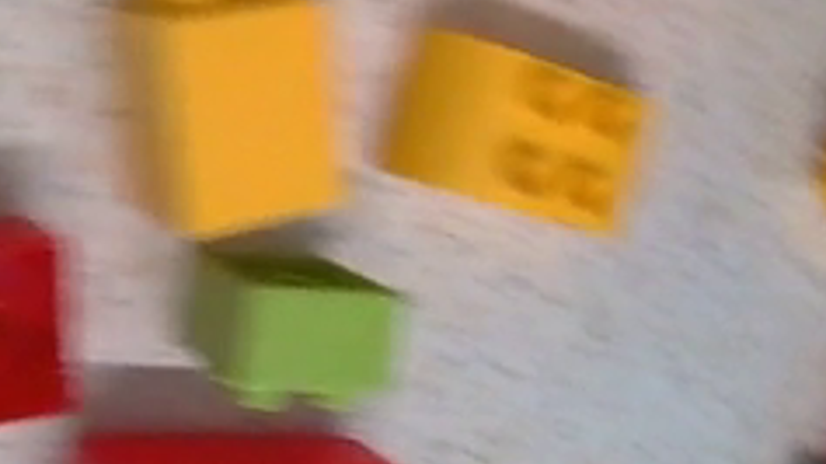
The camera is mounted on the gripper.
Is the width of the yellow brick near 503,127 above 7 cm? Answer yes or no. -> no
What is the true length of the yellow brick near 503,127, not its size in pixels in cm? Number only. -> 5.3
